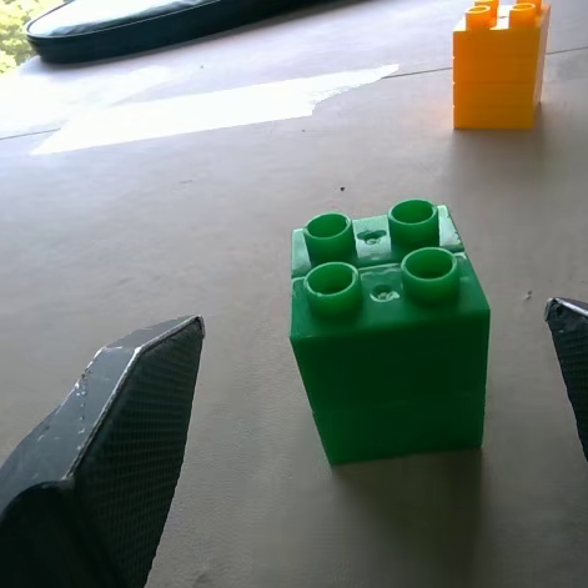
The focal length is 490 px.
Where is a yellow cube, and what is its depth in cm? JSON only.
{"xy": [501, 64], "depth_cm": 20.4}
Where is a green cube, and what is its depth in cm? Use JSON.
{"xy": [388, 335], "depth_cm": 8.7}
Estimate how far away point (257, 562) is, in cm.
9.8
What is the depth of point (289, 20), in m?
0.442
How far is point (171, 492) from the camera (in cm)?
8.2
